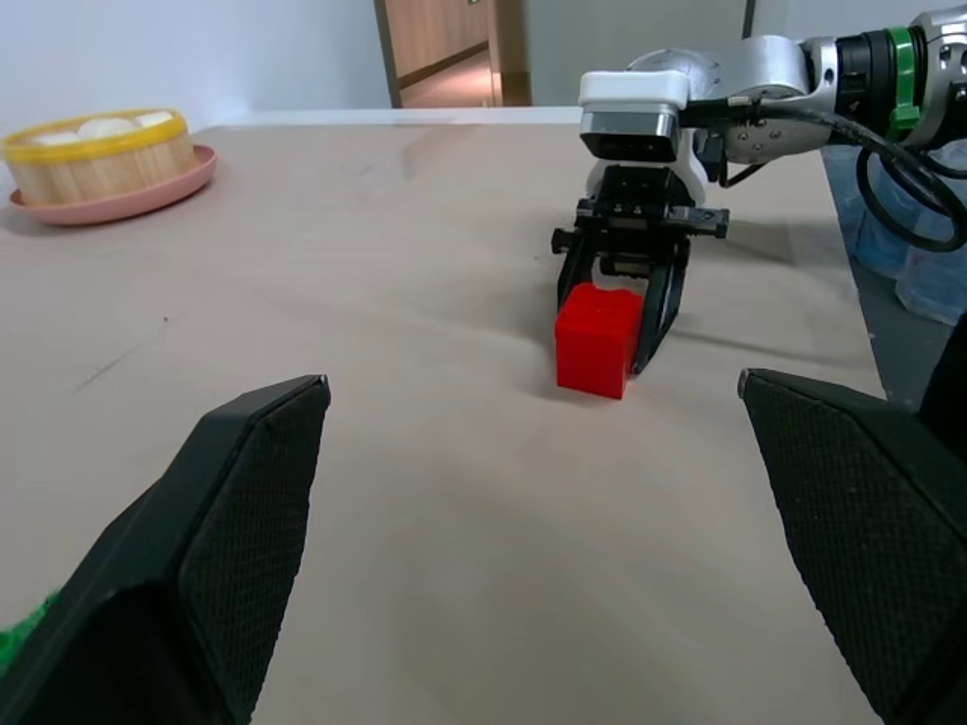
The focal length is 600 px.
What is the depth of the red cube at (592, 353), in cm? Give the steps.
Physical size ≈ 4.7 cm
Opposite edges: (585, 392), (604, 290)
Size in the image = √((604 − 585)² + (392 − 290)²) = 104 px
Depth = focal length × physical size / size in the image = 600 × 4.7 / 104 = 27.1 cm
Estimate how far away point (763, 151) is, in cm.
32.1
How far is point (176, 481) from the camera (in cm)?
6.5
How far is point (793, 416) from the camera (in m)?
0.087
